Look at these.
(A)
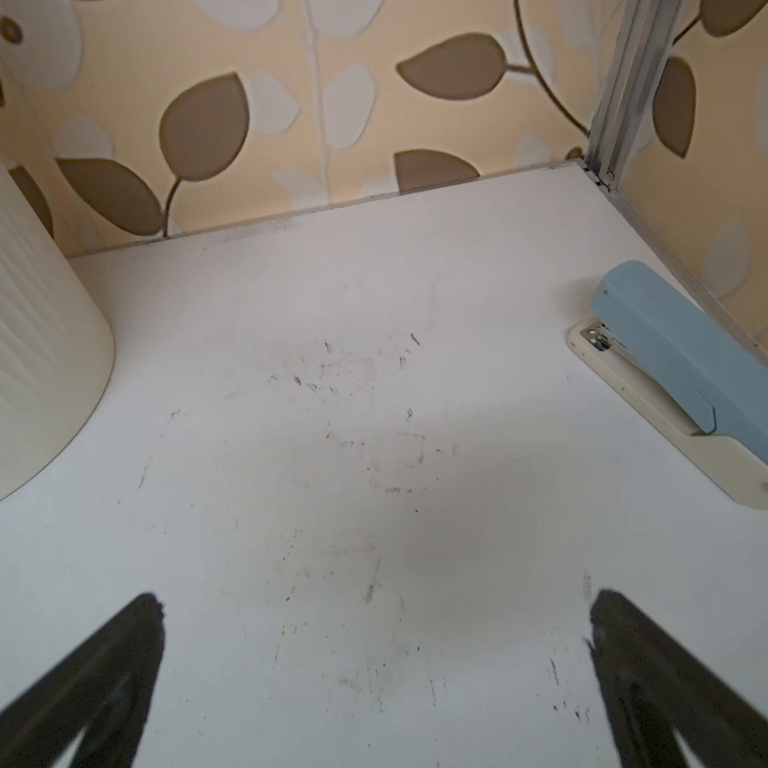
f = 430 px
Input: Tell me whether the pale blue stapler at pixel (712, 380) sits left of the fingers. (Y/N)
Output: N
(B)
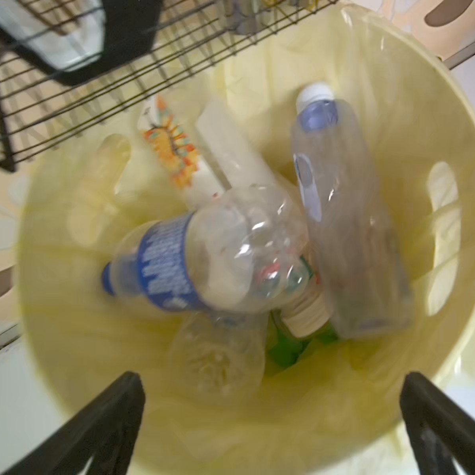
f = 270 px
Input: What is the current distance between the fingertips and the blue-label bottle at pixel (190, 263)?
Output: 75 mm
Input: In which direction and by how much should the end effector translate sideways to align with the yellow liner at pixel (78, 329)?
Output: 116 mm to the left
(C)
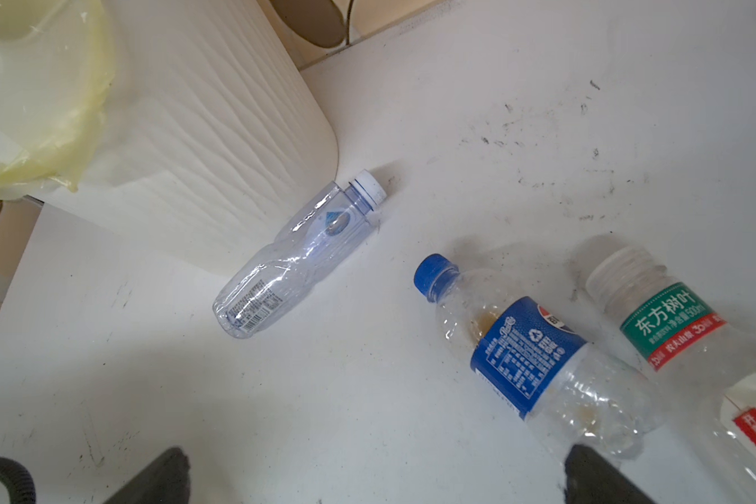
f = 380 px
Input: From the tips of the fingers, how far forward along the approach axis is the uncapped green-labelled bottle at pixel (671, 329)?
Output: 99 mm
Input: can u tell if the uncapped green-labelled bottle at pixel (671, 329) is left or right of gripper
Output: Right
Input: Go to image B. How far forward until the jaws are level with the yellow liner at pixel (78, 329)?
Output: 56 mm
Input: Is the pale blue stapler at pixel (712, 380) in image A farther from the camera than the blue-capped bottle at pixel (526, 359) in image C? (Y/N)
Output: Y
